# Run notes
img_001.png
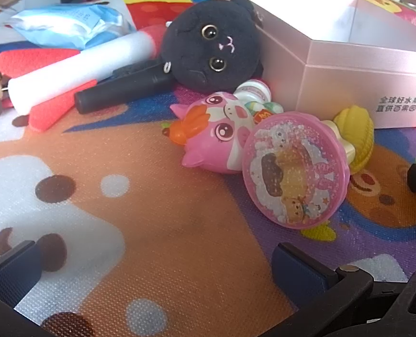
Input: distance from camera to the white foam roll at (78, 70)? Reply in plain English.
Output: The distance from the camera to the white foam roll at (78, 70) comes out to 245 millimetres.
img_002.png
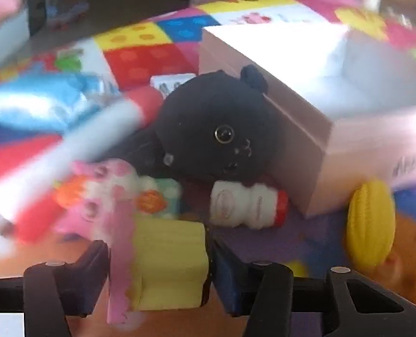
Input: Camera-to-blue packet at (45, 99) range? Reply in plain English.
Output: The z-distance from the camera to the blue packet at (45, 99) is 225 millimetres.
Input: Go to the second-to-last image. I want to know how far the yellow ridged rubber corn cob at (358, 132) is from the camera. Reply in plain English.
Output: The distance from the camera to the yellow ridged rubber corn cob at (358, 132) comes out to 210 millimetres.
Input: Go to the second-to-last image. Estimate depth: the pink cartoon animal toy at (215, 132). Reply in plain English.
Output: From where the picture was taken, the pink cartoon animal toy at (215, 132) is about 181 millimetres away.
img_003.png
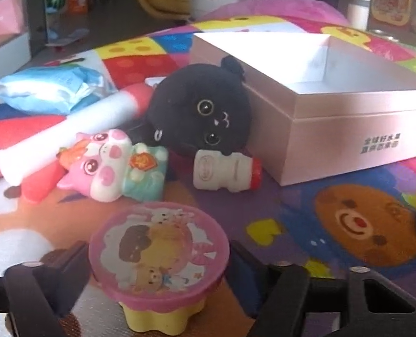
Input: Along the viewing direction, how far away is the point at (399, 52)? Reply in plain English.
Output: Seen from the camera, the point at (399, 52) lies at a depth of 620 millimetres.
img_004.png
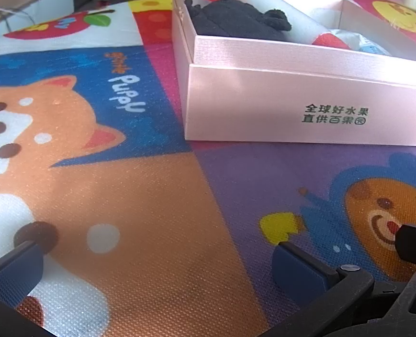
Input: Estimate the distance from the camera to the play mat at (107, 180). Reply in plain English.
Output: The z-distance from the camera to the play mat at (107, 180) is 190 millimetres.
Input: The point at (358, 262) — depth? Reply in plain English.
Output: The camera is separated from the point at (358, 262) by 161 millimetres.
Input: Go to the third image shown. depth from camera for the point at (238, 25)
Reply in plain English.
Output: From the lens, the point at (238, 25) is about 632 millimetres away.
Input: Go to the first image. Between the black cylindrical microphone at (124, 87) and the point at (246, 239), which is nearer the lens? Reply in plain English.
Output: Between the point at (246, 239) and the black cylindrical microphone at (124, 87), the one that comes first in depth is the point at (246, 239).
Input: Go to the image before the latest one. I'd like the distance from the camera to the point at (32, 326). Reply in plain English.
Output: In camera coordinates, the point at (32, 326) has a depth of 64 millimetres.
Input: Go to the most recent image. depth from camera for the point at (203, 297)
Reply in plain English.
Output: Relative to the camera, the point at (203, 297) sits at a depth of 141 millimetres.
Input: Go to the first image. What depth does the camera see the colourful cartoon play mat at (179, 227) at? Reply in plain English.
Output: The distance from the camera to the colourful cartoon play mat at (179, 227) comes out to 171 millimetres.
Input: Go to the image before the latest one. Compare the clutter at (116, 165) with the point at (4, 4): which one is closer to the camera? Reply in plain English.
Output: Of the clutter at (116, 165) and the point at (4, 4), the camera is closer to the clutter at (116, 165).
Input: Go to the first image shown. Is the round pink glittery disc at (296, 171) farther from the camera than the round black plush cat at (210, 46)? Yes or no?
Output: No
